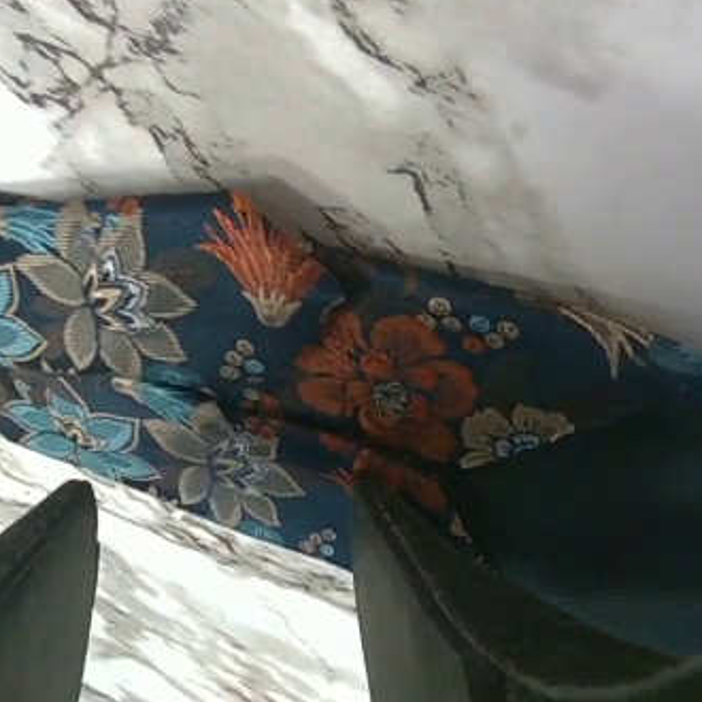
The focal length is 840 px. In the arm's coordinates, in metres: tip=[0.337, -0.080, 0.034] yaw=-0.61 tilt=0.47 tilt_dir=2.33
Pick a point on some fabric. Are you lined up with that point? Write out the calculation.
Fabric: at (230, 366)
Going straight down, the gripper lands at: (250, 454)
Gap right in the picture ≈ -0.003 m
Gap up in the picture ≈ 0.022 m
Picture right, in the arm's axes = (cos(yaw), sin(yaw)) = (cos(-0.61), sin(-0.61)) = (0.820, -0.573)
Picture up, in the arm's axes = (-sin(yaw), cos(yaw)) = (0.573, 0.820)
Move = gap right × picture right + gap up × picture up = -0.003 × (0.820, -0.573) + 0.022 × (0.573, 0.820) = (0.010, 0.020) m
Target = tip + move = (0.337, -0.080) + (0.010, 0.020) = (0.347, -0.060) m
Distance to move = √(0.010² + 0.020²) = 0.022 m
Lined up (within 0.02 m)? 0.022 ≥ 0.02, so no
